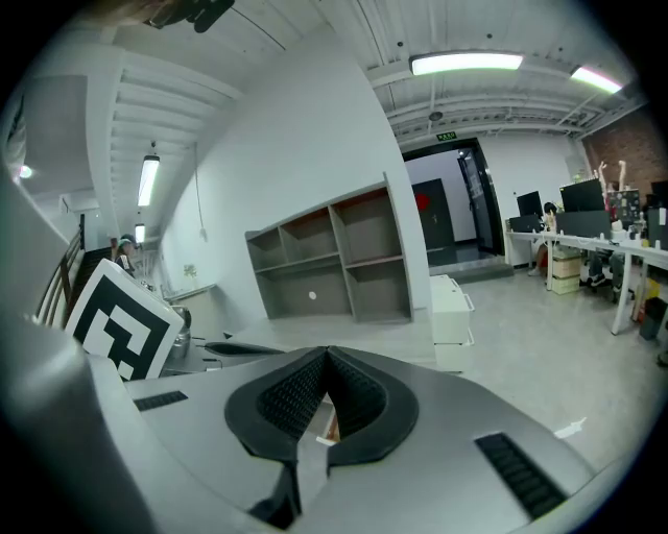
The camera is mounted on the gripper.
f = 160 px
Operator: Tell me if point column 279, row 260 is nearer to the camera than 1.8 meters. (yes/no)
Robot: yes
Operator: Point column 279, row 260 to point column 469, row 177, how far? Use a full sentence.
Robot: Measured in 3D, the distance from point column 279, row 260 to point column 469, row 177 is 4.15 meters.
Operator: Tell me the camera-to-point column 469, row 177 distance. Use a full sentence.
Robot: Point column 469, row 177 sits 2.53 meters from the camera.
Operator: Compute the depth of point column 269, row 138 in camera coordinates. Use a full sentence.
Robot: The estimated depth of point column 269, row 138 from the camera is 0.83 meters.
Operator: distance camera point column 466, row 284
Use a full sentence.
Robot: The depth of point column 466, row 284 is 2.30 meters.
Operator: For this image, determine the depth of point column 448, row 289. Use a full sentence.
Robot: The camera sees point column 448, row 289 at a depth of 1.15 meters.
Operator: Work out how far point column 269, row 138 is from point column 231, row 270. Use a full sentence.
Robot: The vector from point column 269, row 138 to point column 231, row 270 has a length of 1.11 meters.
